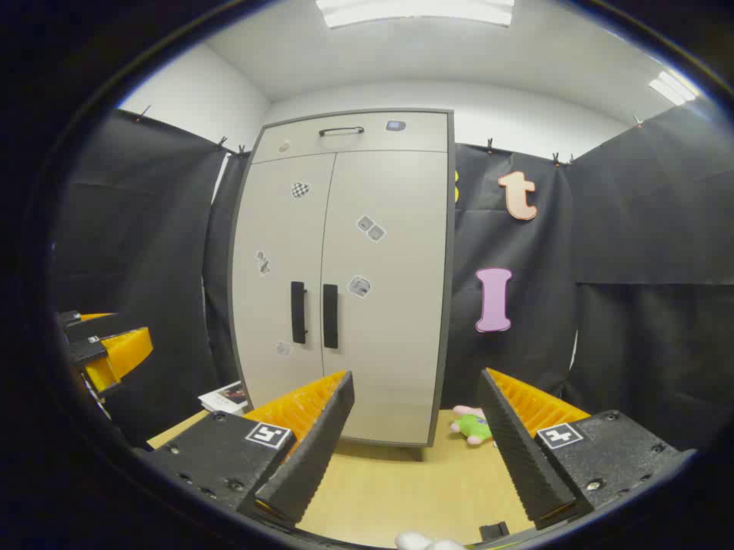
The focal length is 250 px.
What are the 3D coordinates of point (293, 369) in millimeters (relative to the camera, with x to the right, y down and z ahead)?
(-184, 250, 530)

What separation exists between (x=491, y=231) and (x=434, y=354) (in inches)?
30.21

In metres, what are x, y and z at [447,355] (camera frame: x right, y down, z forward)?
(0.346, 0.408, 0.985)

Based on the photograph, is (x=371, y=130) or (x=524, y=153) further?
(x=524, y=153)

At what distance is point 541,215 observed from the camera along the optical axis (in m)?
0.916

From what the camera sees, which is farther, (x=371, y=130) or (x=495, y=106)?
(x=495, y=106)

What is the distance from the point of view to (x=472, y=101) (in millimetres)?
1035

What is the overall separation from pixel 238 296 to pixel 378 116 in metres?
0.611

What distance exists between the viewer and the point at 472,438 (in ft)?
1.824

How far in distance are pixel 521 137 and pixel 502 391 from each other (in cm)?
149.8

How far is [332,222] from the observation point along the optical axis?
19.86 inches

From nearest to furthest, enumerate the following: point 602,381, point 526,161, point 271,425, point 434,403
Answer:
1. point 271,425
2. point 434,403
3. point 602,381
4. point 526,161

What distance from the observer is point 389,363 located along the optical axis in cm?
48.2

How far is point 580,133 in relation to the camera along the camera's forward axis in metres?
0.856

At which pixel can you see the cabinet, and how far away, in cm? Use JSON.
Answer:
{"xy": [351, 229], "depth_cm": 49.6}

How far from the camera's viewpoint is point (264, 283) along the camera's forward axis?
529mm

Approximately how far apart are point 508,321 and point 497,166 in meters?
0.863

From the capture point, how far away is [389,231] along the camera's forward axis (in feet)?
1.573

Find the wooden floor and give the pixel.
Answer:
(397, 481)
